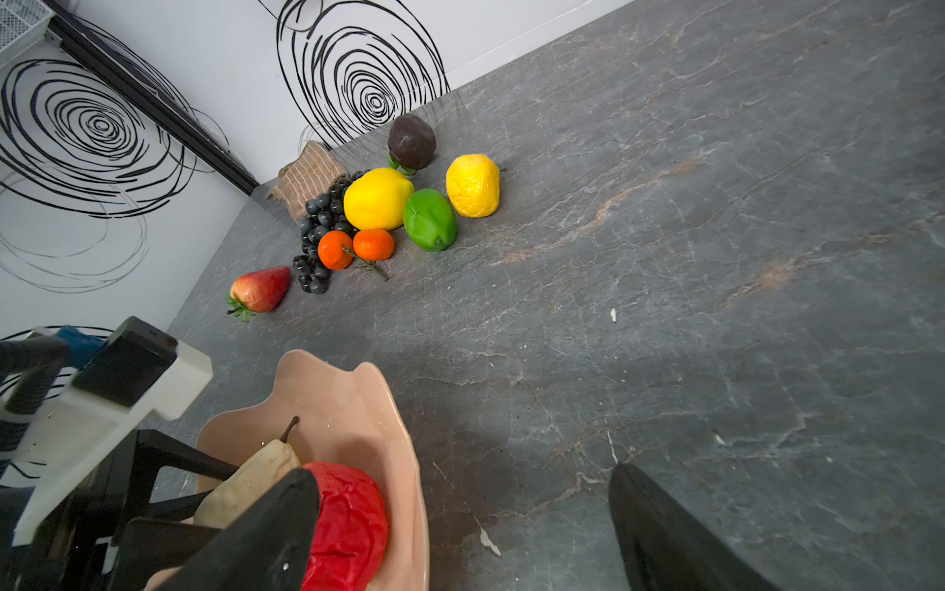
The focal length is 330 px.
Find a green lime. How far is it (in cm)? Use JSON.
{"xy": [428, 210], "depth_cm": 30.9}
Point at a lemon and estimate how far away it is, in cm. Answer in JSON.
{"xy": [474, 171], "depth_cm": 29.7}
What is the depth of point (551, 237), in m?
0.277
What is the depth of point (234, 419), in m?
0.272
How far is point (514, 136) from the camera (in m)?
0.373
